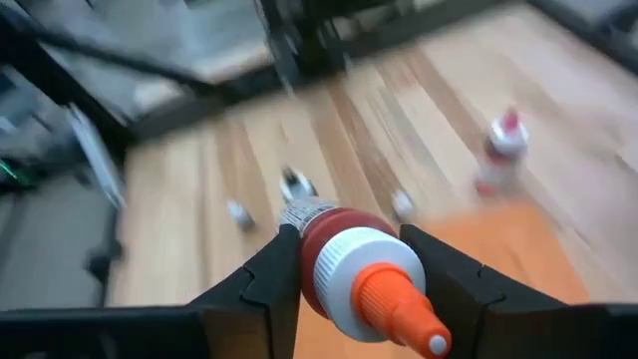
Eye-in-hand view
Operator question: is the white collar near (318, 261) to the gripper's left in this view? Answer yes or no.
Yes.
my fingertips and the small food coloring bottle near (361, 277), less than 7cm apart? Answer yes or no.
Yes.
